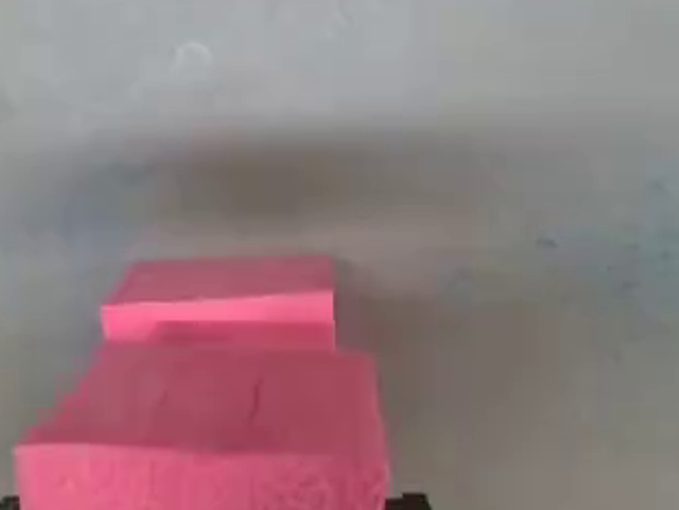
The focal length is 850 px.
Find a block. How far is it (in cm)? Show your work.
Pixel: (275, 304)
Opposite edges: (107, 301), (334, 301)
Size in the image = 334 - 107 = 227 px
Real size ~ 6.1 cm
Depth = focal length * real size / size in the image = 850 * 6.1 / 227 = 22.8 cm
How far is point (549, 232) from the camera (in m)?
0.28
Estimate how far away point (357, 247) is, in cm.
27.8
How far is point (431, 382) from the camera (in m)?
0.29
